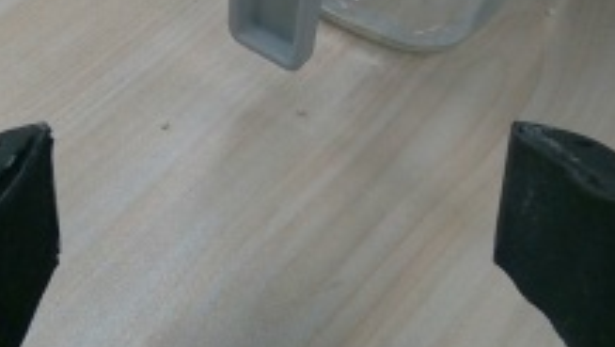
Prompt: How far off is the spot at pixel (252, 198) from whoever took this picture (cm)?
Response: Somewhere near 15.8 cm.

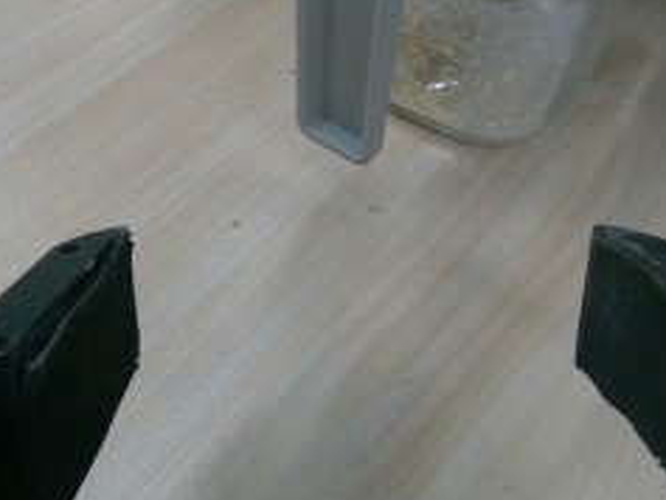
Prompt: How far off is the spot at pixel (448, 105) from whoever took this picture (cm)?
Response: Somewhere near 16.6 cm.

